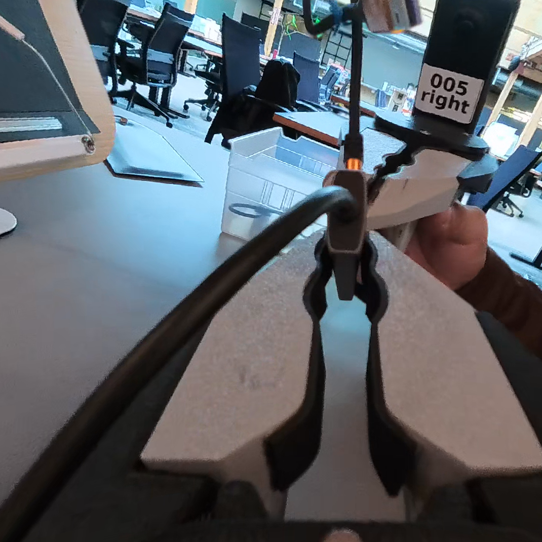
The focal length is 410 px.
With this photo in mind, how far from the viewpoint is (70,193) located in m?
0.466

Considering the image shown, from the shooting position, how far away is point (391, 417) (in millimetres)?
68

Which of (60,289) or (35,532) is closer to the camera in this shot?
(35,532)

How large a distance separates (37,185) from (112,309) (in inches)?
8.57

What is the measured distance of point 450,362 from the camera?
76 mm

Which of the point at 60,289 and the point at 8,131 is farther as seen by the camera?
the point at 60,289

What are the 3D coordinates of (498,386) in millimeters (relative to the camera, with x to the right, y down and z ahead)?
(43, 22, 70)

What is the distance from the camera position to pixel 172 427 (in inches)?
2.91

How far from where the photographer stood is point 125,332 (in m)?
0.298

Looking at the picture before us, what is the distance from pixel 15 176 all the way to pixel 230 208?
208 millimetres

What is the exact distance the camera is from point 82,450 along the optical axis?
0.226 feet

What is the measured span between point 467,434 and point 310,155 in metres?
0.577

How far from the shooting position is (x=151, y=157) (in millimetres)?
618

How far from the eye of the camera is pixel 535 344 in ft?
1.012

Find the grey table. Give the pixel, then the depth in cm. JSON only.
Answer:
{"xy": [45, 285], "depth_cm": 32.1}

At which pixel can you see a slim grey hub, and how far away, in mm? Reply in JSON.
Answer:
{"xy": [345, 233], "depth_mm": 112}

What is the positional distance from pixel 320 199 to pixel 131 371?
4.8 centimetres

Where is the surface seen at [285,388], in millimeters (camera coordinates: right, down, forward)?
(4, 22, 77)

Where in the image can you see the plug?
(352, 161)

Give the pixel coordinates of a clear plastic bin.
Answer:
[276,186]
